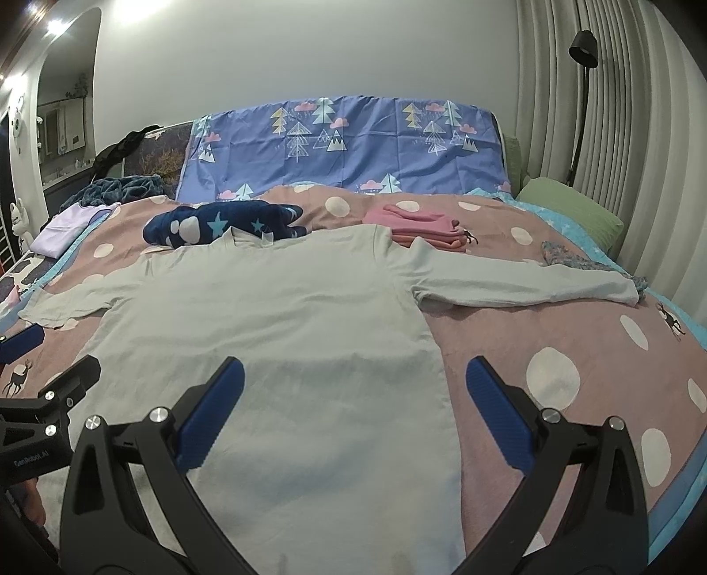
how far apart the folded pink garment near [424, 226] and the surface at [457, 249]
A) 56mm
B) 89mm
B

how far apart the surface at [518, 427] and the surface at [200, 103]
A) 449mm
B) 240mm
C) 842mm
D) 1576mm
D

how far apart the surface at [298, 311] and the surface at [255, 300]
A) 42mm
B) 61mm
B

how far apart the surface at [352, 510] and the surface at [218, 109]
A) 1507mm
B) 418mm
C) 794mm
A

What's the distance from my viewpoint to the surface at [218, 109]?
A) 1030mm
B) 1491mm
A

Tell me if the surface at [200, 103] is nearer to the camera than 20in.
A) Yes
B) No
B

